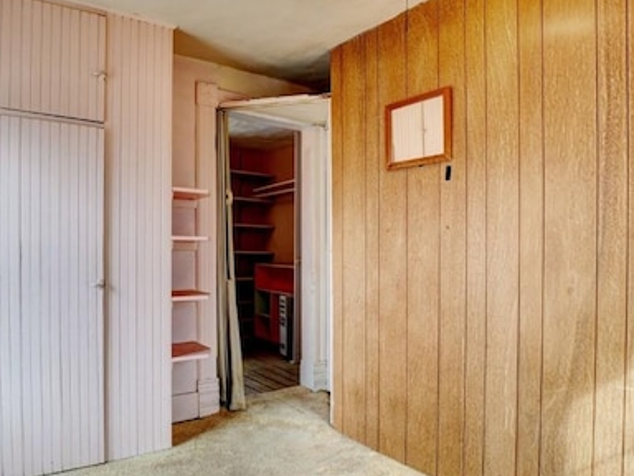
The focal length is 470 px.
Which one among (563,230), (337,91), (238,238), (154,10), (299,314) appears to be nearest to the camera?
(563,230)

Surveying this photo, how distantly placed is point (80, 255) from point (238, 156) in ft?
13.6

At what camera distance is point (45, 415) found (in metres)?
2.34

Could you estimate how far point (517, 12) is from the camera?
2317 mm

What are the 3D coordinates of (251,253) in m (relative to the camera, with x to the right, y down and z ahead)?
(-0.91, 0.23, 6.30)

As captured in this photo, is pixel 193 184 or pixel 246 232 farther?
pixel 246 232

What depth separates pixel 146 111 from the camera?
9.31 ft

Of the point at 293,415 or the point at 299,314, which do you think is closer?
the point at 293,415

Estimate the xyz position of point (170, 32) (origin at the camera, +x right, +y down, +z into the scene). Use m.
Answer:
(-0.93, -1.29, 2.95)

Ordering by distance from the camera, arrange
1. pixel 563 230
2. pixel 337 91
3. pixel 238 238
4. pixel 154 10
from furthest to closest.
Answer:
pixel 238 238, pixel 337 91, pixel 154 10, pixel 563 230

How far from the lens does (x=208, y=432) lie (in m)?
3.05

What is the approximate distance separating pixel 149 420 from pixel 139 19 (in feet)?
8.04

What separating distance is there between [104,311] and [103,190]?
70 centimetres

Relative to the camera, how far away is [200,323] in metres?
3.43

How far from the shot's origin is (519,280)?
7.42ft

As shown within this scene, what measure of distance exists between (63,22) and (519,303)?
280cm

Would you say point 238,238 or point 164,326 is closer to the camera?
point 164,326

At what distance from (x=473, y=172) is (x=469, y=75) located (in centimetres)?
48

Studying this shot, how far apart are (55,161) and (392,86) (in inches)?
77.1

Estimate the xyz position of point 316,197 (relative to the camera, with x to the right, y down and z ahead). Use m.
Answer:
(-0.03, -0.35, 4.20)

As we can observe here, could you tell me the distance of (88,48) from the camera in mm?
2634

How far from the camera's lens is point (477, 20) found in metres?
2.46

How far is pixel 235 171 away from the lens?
6.17 meters
